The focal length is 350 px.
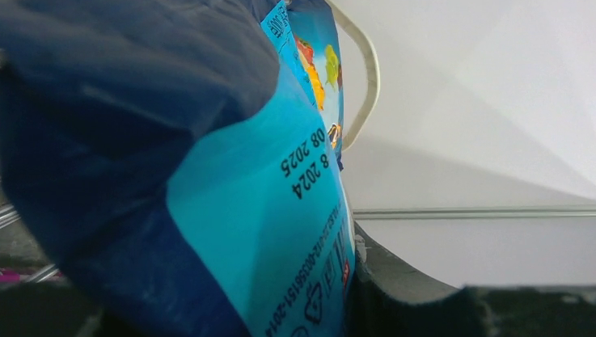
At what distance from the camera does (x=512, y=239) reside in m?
0.987

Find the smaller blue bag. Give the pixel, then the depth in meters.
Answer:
[263,216], 0.069 meters

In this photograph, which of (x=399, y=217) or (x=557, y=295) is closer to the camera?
(x=557, y=295)

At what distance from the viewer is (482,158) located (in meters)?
0.863

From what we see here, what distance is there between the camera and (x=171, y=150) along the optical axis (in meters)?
0.061

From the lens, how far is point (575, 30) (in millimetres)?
562

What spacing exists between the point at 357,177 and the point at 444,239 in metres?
0.330

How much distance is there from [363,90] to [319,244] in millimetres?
682

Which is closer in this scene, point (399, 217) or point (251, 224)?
point (251, 224)

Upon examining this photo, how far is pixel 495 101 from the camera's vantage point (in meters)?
0.707

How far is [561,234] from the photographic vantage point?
95.7cm

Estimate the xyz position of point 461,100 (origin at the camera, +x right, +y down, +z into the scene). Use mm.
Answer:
(340, -141, 718)

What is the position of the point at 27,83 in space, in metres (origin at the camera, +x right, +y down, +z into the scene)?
(-0.042, -0.013, 0.054)

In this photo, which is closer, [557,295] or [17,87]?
[557,295]

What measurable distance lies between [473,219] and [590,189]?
0.299 meters

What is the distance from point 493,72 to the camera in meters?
0.649

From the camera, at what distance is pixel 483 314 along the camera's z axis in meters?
0.031

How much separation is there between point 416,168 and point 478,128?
20.3cm
